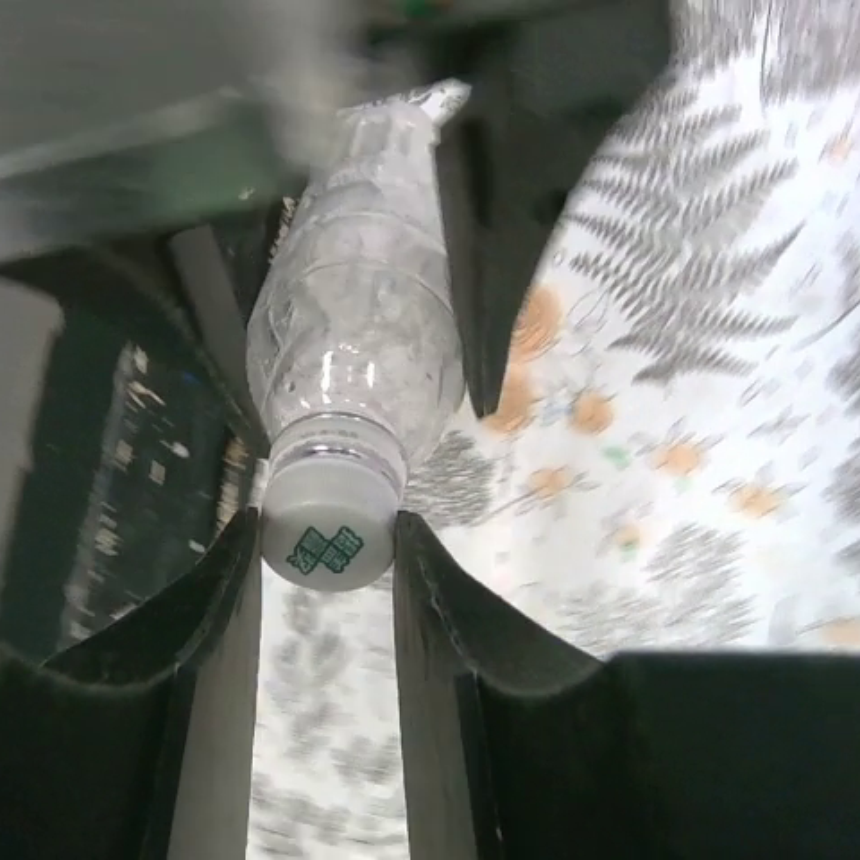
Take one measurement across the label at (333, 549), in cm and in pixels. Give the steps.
Actual size ≈ 1.4 cm
Edge pixels: (292, 551), (360, 548)
Size in pixels = √((360 − 292)² + (551 − 548)²) = 68 px
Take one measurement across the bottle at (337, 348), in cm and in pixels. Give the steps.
Actual size ≈ 5.3 cm
Edge pixels: (248, 356), (457, 339)
Size in pixels = √((457 − 248)² + (356 − 339)²) = 210 px
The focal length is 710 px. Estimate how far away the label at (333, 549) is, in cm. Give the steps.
Distance = focal length × actual size / size in pixels = 710 × 1.4 / 68 = 14.6 cm
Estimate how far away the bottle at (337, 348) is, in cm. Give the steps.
Distance = focal length × actual size / size in pixels = 710 × 5.3 / 210 = 17.9 cm
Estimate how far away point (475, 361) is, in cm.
17.4
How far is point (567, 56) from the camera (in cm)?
9.0
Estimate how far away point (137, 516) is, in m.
0.380
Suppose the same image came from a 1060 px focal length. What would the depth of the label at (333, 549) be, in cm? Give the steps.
Distance = focal length × actual size / size in pixels = 1060 × 1.4 / 68 = 21.8 cm
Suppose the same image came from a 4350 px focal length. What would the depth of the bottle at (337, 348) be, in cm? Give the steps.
Distance = focal length × actual size / size in pixels = 4350 × 5.3 / 210 = 109.8 cm
